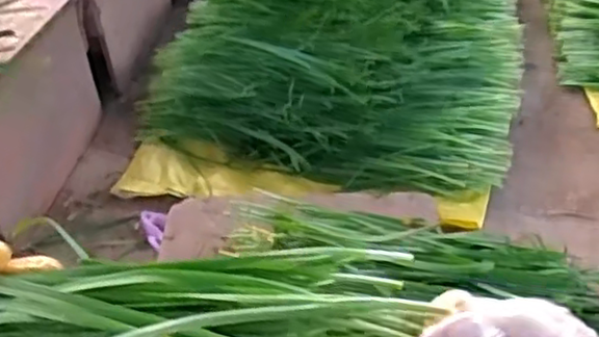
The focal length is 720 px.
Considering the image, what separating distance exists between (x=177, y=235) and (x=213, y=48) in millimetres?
562

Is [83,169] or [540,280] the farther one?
[83,169]

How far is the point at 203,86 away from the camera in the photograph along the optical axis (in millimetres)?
1202

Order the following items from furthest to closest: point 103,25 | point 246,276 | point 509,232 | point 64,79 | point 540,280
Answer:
point 103,25 → point 64,79 → point 509,232 → point 540,280 → point 246,276

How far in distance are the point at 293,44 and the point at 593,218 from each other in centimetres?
54.6

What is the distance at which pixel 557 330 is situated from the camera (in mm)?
266

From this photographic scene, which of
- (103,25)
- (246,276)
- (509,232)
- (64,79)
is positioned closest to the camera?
(246,276)

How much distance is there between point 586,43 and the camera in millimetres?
1287

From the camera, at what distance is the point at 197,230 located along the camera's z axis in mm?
770

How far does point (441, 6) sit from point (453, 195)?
43.3 cm

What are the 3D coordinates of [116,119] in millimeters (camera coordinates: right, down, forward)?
(-330, -90, 1312)

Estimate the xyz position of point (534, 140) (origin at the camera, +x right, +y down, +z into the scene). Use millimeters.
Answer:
(399, -47, 1201)

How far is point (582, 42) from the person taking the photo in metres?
1.291

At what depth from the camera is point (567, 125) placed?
1.222 metres

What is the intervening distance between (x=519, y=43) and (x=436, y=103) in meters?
0.221

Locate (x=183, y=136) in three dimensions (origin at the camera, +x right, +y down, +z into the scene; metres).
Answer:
(-0.197, -0.054, 1.228)

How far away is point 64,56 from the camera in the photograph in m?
1.136

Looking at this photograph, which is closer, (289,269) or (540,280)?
(289,269)

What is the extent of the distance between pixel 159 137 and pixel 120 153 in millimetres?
93

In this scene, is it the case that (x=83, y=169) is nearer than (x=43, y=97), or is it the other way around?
(x=43, y=97)

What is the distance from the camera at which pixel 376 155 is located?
1.088 m

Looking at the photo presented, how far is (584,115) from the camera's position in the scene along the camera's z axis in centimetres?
123.1

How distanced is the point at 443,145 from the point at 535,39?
0.482 meters
